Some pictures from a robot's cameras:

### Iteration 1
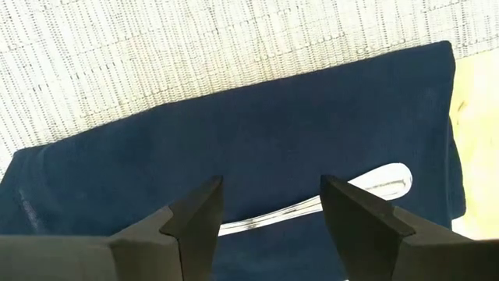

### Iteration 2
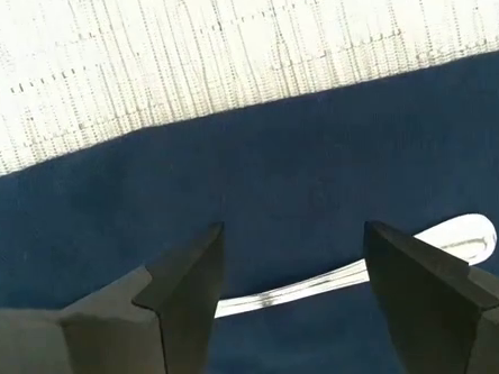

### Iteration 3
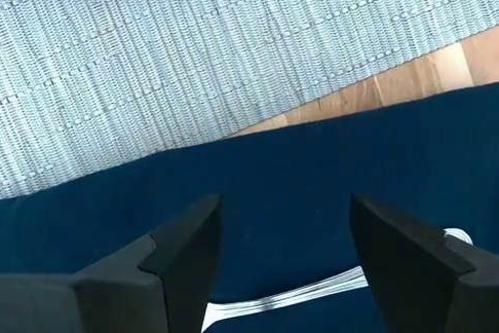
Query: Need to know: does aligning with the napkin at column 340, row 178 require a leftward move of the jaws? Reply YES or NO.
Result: NO.
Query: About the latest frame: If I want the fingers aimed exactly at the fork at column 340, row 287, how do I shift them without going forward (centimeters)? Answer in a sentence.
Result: Shift it 2.7 centimetres right and 5.4 centimetres down.
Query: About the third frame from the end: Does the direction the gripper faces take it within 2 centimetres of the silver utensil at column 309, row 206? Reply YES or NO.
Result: NO.
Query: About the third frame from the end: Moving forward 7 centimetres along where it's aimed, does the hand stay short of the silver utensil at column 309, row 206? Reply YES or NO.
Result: NO.
